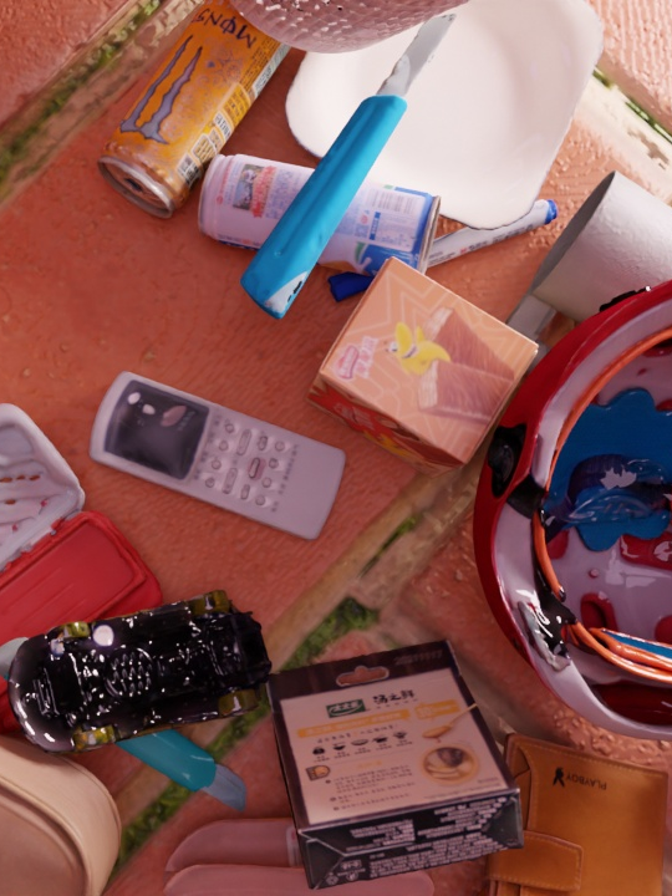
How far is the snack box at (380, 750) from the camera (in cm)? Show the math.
Opposite edges: (287, 793), (500, 751)
Real size ≈ 11.9 cm
Size in the image = √((500 − 287)² + (793 − 751)²) = 217 px
Focal length ≈ 1140 px
Distance from the camera = focal length × real size / size in the image = 1140 × 11.9 / 217 = 62.5 cm
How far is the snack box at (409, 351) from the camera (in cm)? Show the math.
Opposite edges: (344, 323), (499, 418)
Real size ≈ 10.3 cm
Size in the image = √((499 − 344)² + (418 − 323)²) = 182 px
Distance from the camera = focal length × real size / size in the image = 1140 × 10.3 / 182 = 64.5 cm
